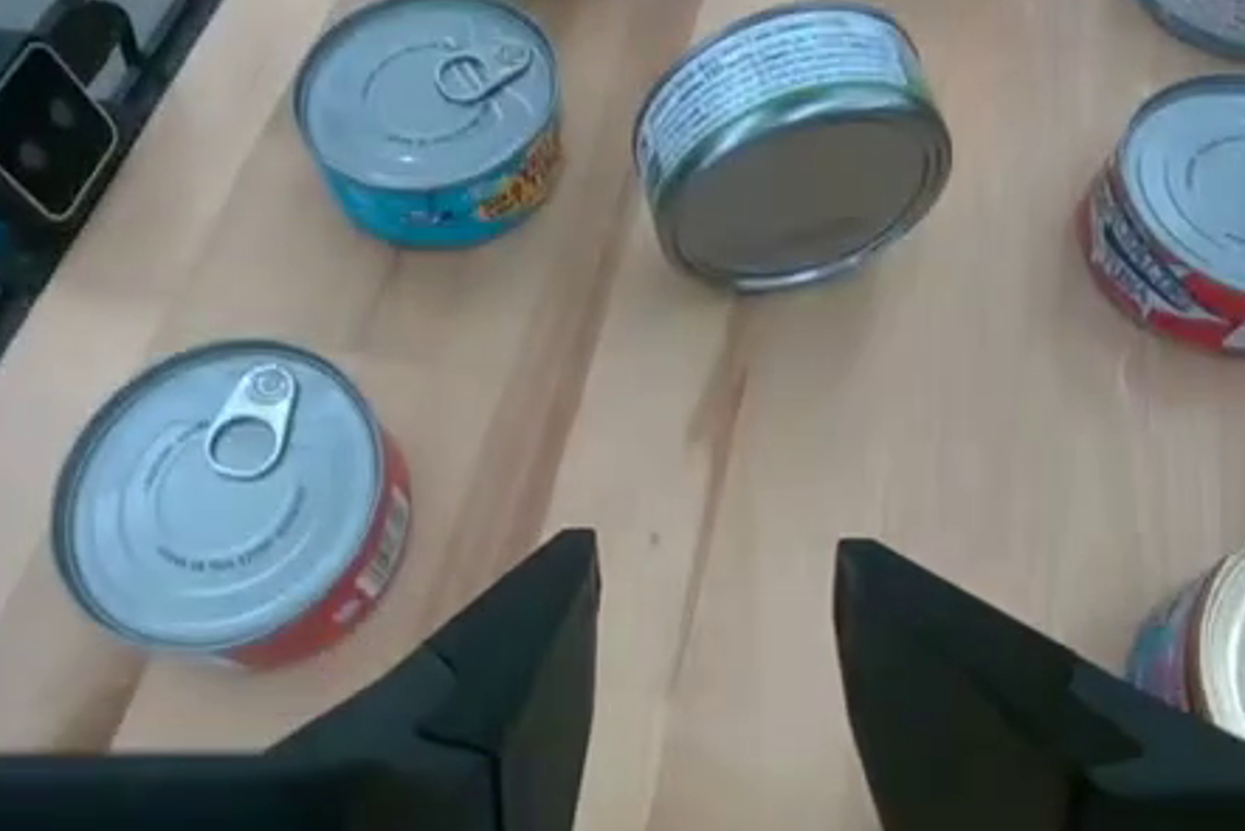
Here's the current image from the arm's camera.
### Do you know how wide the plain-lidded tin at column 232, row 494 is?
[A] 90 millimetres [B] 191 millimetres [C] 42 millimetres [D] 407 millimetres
[A]

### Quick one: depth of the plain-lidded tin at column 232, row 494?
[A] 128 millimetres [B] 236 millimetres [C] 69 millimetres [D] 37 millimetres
[B]

